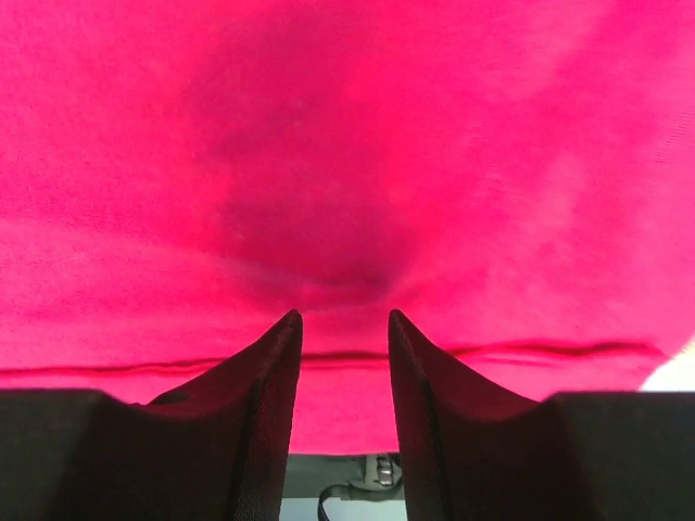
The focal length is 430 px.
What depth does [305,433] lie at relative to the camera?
8.79 inches

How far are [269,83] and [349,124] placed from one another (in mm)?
22

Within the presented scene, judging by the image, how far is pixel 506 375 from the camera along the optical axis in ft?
0.626

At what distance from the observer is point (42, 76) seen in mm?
98

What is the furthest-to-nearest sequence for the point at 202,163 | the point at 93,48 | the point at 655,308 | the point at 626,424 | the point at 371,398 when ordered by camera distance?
the point at 371,398
the point at 655,308
the point at 202,163
the point at 93,48
the point at 626,424

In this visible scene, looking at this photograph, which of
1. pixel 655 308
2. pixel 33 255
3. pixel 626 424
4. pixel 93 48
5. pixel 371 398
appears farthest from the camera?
pixel 371 398

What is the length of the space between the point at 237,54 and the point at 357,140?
0.035 meters

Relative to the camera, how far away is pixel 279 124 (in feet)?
0.354

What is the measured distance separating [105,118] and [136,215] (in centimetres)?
3.1

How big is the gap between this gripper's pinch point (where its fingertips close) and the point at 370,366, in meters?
0.044

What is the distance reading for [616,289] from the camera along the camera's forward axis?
0.152 metres

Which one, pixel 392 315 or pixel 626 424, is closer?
pixel 626 424

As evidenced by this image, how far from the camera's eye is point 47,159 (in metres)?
0.113

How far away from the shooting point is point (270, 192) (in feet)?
0.403

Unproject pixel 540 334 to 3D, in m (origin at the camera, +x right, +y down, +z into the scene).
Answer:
(0.079, 0.028, 0.173)

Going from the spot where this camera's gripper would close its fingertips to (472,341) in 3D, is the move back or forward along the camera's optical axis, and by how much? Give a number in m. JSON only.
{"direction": "forward", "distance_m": 0.027}

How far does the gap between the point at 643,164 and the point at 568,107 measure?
0.031 metres

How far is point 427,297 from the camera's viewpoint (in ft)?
0.516

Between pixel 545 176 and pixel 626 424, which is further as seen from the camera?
pixel 545 176

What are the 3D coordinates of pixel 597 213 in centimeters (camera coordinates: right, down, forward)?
(7.6, -1.6, 12.9)

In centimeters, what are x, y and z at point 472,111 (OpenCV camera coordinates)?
(3.1, -3.8, 10.6)

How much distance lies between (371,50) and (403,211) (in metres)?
0.047

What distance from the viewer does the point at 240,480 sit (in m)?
0.067

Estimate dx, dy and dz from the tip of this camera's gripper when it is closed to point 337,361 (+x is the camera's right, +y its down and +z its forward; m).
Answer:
(-0.003, 0.022, 0.033)

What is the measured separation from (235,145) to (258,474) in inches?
3.11

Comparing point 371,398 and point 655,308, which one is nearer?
point 655,308

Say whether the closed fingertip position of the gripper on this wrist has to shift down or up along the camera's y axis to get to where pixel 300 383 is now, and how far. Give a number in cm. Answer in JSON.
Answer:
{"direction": "down", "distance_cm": 3.4}
